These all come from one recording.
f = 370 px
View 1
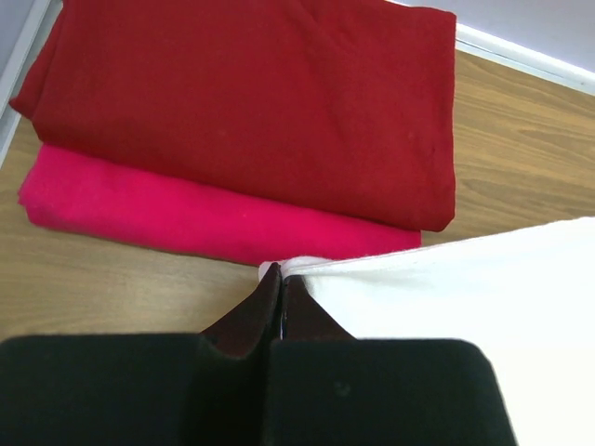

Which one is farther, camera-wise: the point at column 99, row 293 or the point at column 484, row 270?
point at column 99, row 293

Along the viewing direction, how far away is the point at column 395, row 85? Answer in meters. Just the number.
0.266

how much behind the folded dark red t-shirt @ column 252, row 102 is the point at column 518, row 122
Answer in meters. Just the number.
0.124

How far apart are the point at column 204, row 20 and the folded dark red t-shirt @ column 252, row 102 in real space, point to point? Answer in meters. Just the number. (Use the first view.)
0.062

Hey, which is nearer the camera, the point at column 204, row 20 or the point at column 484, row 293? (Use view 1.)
point at column 484, row 293

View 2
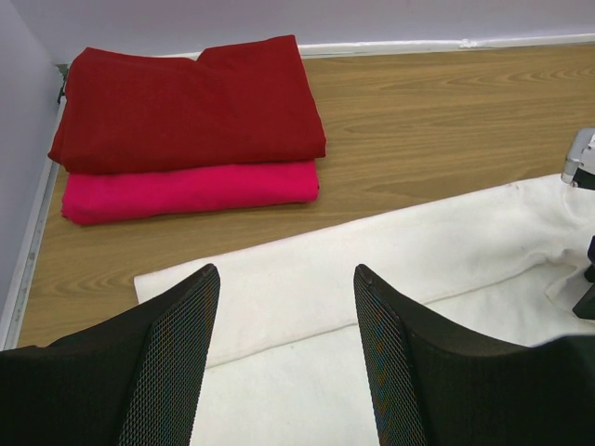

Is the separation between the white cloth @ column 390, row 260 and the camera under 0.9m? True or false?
true

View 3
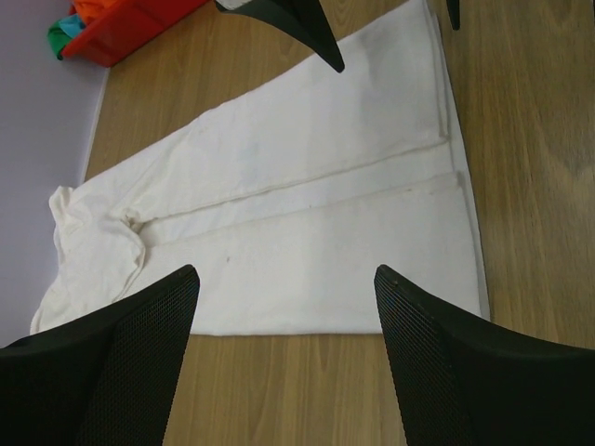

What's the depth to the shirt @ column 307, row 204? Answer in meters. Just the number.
0.324

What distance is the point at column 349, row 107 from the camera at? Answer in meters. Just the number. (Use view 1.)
0.251

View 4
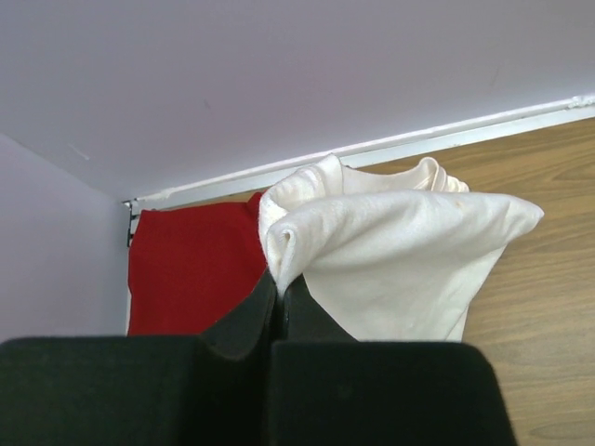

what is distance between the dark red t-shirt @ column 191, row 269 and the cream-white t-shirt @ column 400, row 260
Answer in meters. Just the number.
0.267

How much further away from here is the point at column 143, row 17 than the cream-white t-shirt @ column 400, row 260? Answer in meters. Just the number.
0.091

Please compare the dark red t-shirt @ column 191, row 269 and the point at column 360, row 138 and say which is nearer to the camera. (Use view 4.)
dark red t-shirt @ column 191, row 269

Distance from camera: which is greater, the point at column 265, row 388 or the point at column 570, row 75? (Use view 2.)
point at column 570, row 75

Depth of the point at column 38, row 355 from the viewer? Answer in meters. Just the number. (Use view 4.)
0.033

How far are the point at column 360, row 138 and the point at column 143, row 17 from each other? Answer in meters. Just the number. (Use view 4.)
0.276

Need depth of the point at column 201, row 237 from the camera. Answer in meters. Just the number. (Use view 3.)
0.396

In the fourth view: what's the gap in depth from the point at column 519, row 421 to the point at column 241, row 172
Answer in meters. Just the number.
0.170

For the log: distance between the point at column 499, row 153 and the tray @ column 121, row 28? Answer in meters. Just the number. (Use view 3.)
0.585

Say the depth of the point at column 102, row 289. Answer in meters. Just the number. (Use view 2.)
0.361

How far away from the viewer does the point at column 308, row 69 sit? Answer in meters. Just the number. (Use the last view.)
0.351

